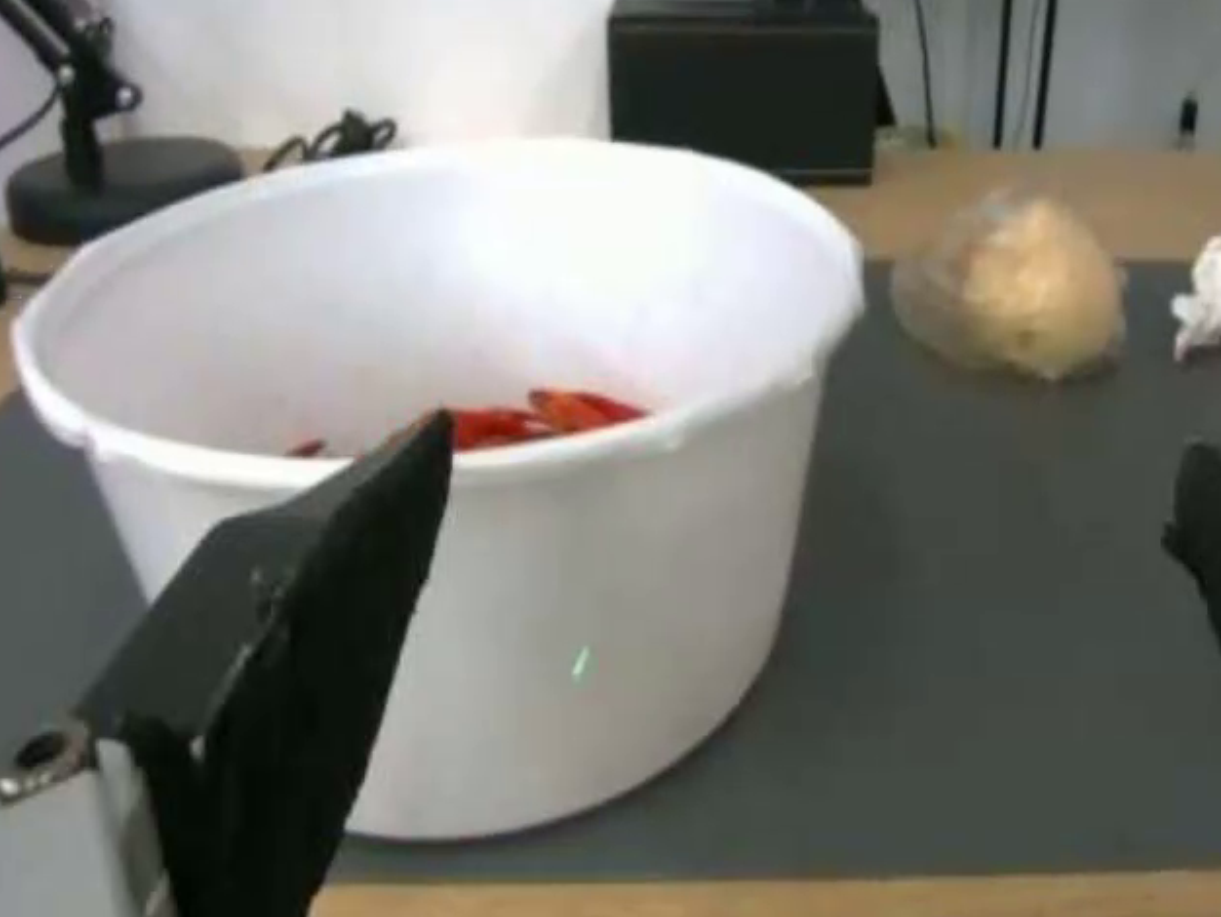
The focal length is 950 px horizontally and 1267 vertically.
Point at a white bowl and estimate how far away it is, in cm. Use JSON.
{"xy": [346, 297], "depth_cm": 35.5}
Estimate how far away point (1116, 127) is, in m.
3.248
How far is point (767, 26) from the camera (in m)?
0.680
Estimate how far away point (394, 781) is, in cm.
23.0
